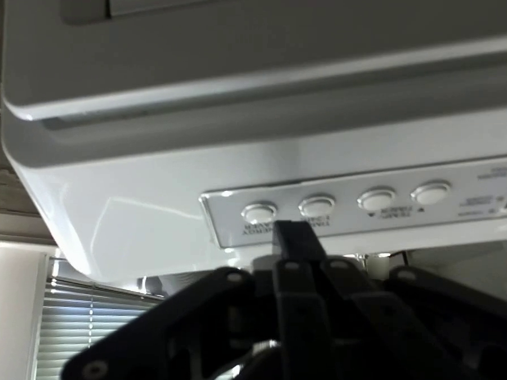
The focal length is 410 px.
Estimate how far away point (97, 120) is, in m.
0.16
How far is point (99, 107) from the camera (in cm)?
14.7
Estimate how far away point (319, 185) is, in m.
0.17
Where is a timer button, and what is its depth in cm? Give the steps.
Position in the image: (316, 205)
Edges: (299, 209), (334, 204)
Size in the image = √((334 - 299)² + (209 - 204)²) = 35 px
True size ≈ 1.5 cm
Distance = focal length · true size / size in the image = 410 · 1.5 / 35 = 17.6 cm
